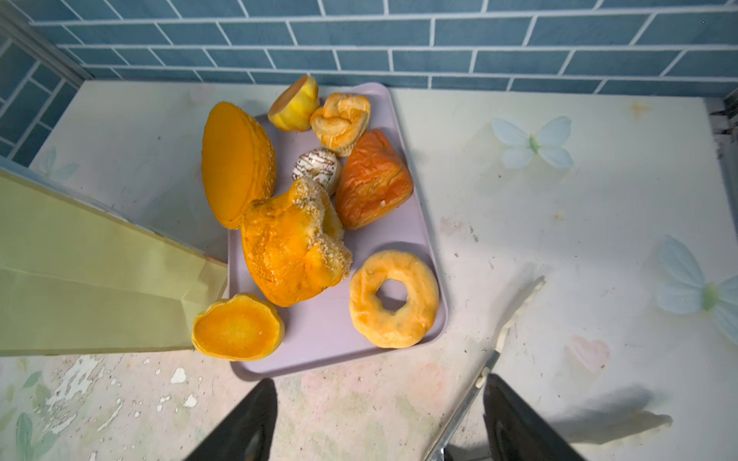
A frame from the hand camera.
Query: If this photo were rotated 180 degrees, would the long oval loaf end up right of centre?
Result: yes
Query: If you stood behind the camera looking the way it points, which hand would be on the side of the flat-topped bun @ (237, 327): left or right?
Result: left
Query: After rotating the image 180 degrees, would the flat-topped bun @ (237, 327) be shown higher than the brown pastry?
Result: yes
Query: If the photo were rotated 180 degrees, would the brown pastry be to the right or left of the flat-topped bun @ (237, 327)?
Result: left
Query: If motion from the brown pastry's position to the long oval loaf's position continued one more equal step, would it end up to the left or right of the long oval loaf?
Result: left
